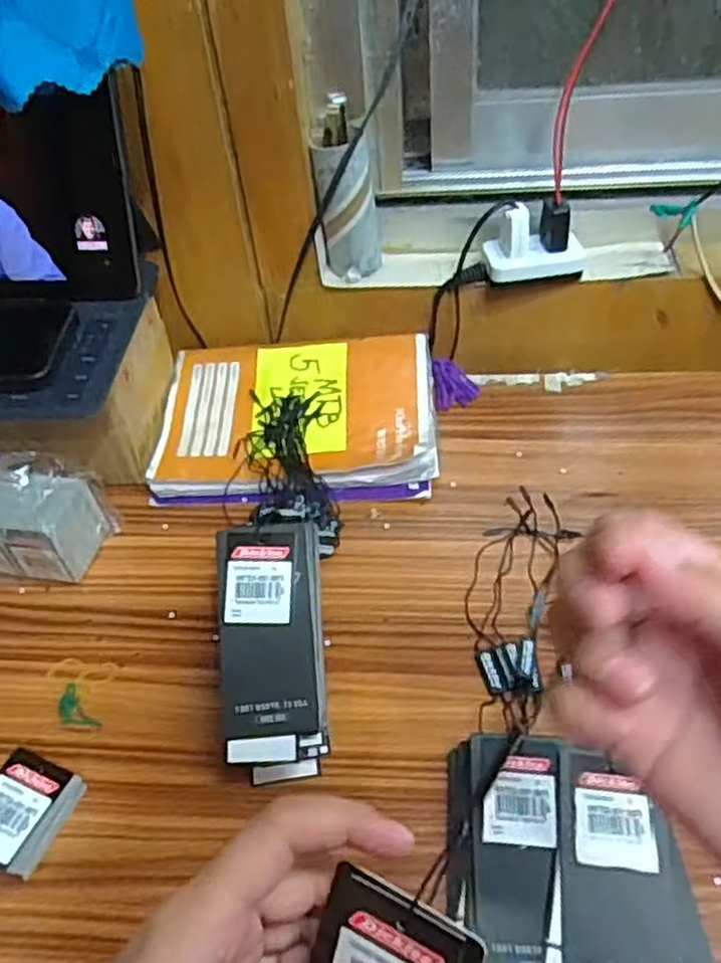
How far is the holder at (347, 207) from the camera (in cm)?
57.3
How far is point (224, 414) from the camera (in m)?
0.573
